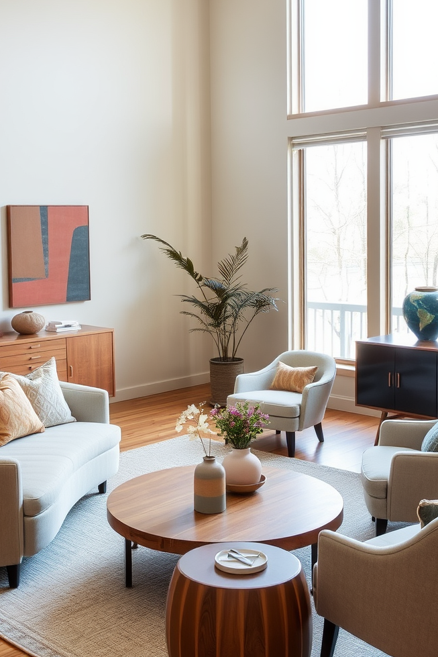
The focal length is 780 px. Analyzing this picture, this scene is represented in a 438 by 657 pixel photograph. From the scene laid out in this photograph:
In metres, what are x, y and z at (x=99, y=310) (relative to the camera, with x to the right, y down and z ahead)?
(-1.11, -0.17, 7.25)

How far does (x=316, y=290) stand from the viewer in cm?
751

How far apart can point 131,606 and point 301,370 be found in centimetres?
285

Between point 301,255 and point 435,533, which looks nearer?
point 435,533

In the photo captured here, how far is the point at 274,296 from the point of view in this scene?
7649mm

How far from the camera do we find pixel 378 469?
4075 mm

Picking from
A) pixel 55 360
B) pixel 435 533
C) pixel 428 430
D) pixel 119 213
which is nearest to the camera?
pixel 435 533

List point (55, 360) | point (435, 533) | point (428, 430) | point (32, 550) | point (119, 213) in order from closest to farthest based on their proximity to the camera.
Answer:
point (435, 533), point (32, 550), point (428, 430), point (55, 360), point (119, 213)

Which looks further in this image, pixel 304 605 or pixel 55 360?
pixel 55 360

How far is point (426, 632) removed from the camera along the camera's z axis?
2.54 meters

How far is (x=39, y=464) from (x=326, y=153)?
14.4 feet

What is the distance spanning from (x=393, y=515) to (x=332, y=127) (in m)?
4.06

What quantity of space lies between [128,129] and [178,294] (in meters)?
1.70

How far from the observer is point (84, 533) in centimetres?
431

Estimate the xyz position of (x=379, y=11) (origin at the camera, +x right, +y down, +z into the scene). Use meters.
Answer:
(1.36, -2.67, 6.56)

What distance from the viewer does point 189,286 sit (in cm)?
809

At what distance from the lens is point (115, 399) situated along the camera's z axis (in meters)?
7.44

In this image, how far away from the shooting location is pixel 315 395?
576 cm

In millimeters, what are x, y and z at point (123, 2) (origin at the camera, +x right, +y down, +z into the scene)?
(-897, -3047, 7205)

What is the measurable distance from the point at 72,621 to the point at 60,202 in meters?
4.29

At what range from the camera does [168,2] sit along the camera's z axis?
7.61 metres

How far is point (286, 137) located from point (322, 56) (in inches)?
31.5

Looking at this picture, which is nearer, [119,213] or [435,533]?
[435,533]
